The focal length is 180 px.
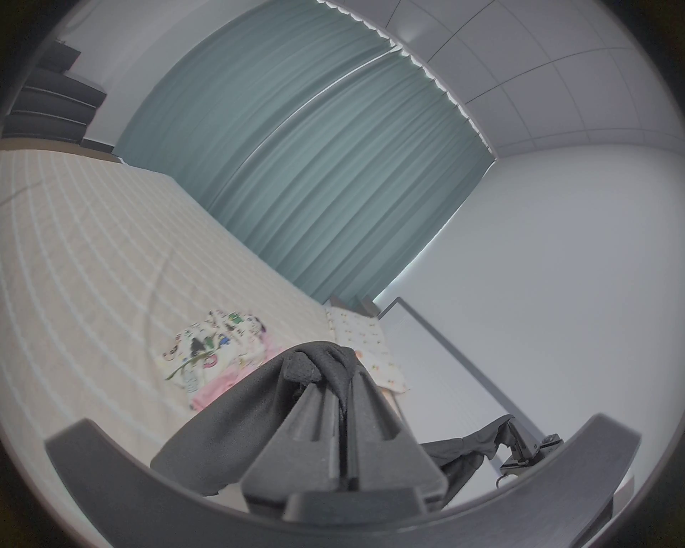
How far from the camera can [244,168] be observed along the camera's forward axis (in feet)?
4.317

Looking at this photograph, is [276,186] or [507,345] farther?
[276,186]

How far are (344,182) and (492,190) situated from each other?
4.691 ft

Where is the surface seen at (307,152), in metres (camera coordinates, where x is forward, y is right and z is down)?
(1.364, -0.285, -1.012)

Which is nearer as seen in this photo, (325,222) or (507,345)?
(507,345)

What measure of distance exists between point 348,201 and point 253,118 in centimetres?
113.3

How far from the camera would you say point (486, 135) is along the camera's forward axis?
4.801 feet

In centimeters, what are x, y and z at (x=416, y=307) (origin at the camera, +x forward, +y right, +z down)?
(130.0, 54.7, 24.4)

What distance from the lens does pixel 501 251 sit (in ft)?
3.176

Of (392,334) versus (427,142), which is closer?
(392,334)

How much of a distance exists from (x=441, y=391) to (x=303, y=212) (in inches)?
61.09

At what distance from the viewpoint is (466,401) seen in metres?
0.601

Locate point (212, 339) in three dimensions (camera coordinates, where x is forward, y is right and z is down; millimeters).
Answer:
(375, -310, 158)

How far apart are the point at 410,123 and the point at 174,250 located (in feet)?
6.692

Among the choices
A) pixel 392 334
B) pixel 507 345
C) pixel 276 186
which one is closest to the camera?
pixel 507 345

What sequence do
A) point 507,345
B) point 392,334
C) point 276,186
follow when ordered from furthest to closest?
point 276,186, point 392,334, point 507,345

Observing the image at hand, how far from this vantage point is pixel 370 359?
899 mm

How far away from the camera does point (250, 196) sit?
1392mm

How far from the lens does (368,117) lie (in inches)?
52.75

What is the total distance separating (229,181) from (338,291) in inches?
54.82

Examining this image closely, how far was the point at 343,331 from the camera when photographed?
1.060 meters

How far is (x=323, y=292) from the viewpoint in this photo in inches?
68.60

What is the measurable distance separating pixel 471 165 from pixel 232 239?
2.384 meters
